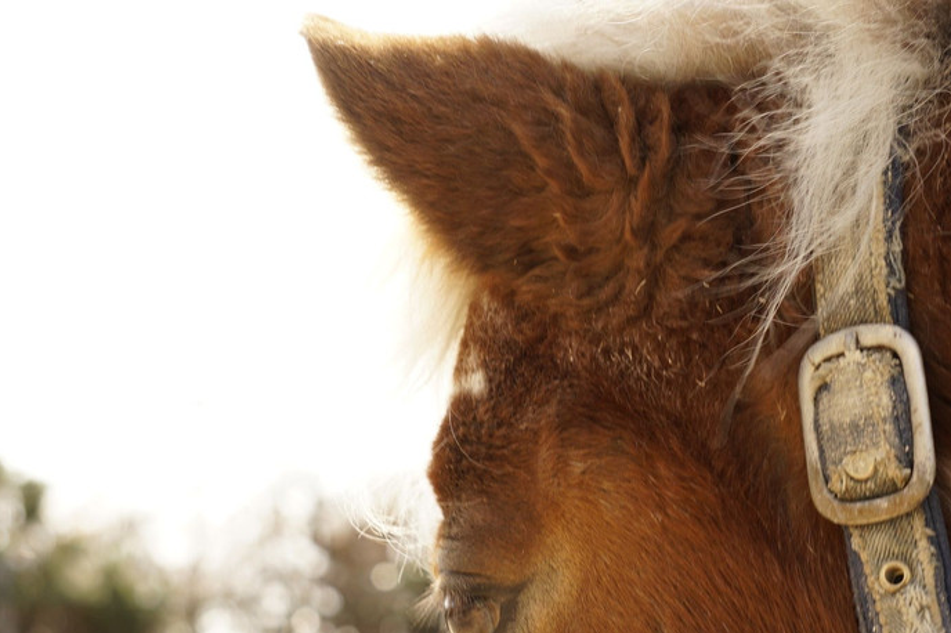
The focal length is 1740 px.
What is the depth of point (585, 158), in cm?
50.4
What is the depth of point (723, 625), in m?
0.51
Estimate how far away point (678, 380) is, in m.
0.51
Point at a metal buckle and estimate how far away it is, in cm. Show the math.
Pixel: (915, 418)
Edges: (863, 326), (875, 523)
Size in the image = sqrt((875 - 863)**2 + (523 - 326)**2) = 197 px
Real size ~ 5.4 cm
Distance from the camera = focal length * real size / size in the image = 1740 * 5.4 / 197 = 47.7 cm
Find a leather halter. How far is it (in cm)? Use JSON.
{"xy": [883, 524], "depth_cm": 48.1}
